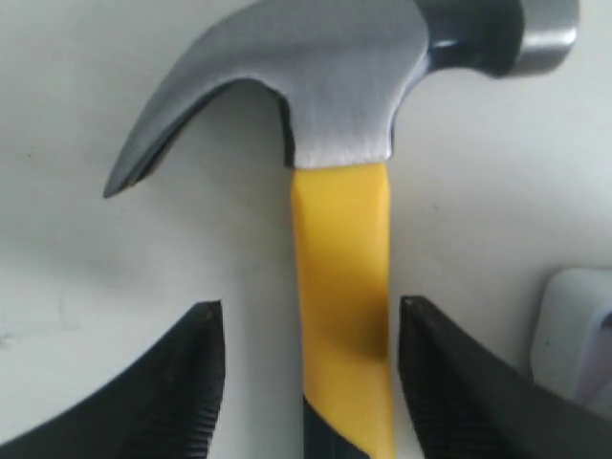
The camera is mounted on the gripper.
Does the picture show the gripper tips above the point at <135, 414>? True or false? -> True
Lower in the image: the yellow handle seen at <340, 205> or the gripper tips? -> The gripper tips
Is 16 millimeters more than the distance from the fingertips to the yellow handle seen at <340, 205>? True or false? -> False
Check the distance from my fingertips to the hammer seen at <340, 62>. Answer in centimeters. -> 6.6 centimeters
